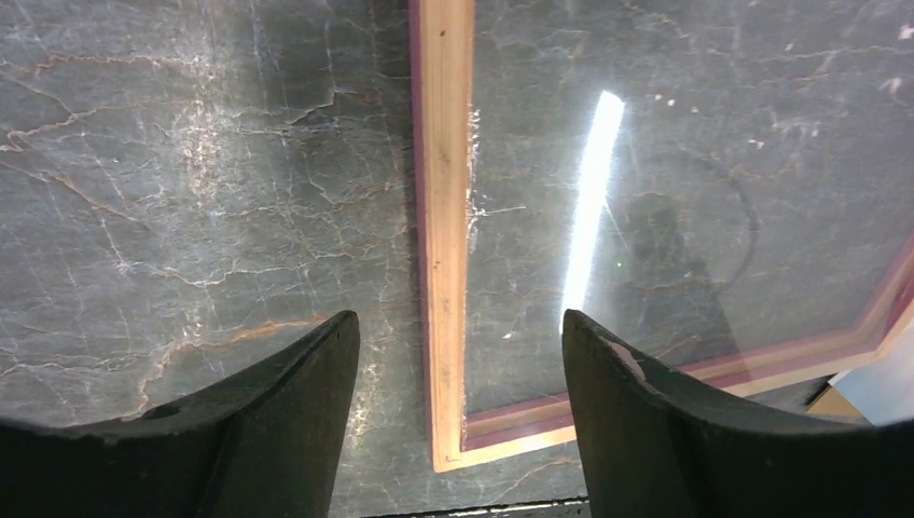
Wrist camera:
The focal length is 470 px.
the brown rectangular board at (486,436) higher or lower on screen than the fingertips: lower
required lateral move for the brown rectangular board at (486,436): right
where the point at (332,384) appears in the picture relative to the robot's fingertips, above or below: below
